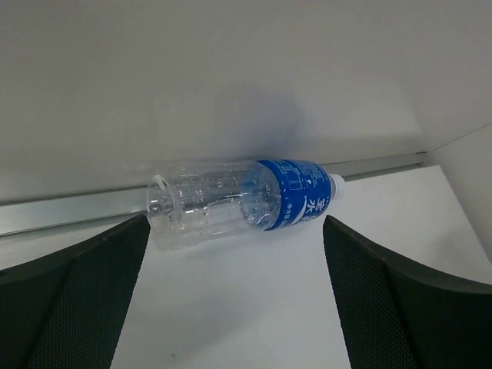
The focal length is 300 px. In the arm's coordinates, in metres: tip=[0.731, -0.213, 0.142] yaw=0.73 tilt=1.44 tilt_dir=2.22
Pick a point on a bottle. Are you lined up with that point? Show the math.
Bottle: at (201, 201)
Spot straight below the gripper: (159, 272)
Error right in the image ≈ 0.027 m
Error up in the image ≈ 0.068 m
Image right, in the arm's axes = (cos(yaw), sin(yaw)) = (cos(0.73), sin(0.73)) = (0.745, 0.667)
Image up, in the arm's axes = (-sin(yaw), cos(yaw)) = (-0.667, 0.745)
Move = error right × image right + error up × image up = 0.027 × (0.745, 0.667) + 0.068 × (-0.667, 0.745) = (-0.025, 0.069) m
New position = tip + move = (0.731, -0.213) + (-0.025, 0.069) = (0.706, -0.144) m
Distance to move = √((-0.025)² + 0.069²) = 0.073 m
Lined up (within 0.02 m)? 0.073 ≥ 0.02, so no
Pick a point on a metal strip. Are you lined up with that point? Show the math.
Metal strip: at (23, 217)
Spot straight below the gripper: (159, 272)
Error right in the image ≈ -0.097 m
Error up in the image ≈ 0.021 m
Image right, in the arm's axes = (cos(yaw), sin(yaw)) = (cos(0.73), sin(0.73)) = (0.745, 0.667)
Image up, in the arm's axes = (-sin(yaw), cos(yaw)) = (-0.667, 0.745)
Move = error right × image right + error up × image up = -0.097 × (0.745, 0.667) + 0.021 × (-0.667, 0.745) = (-0.086, -0.049) m
New position = tip + move = (0.731, -0.213) + (-0.086, -0.049) = (0.645, -0.262) m
Distance to move = √((-0.086)² + (-0.049)²) = 0.099 m
Lined up (within 0.02 m)? 0.099 ≥ 0.02, so no
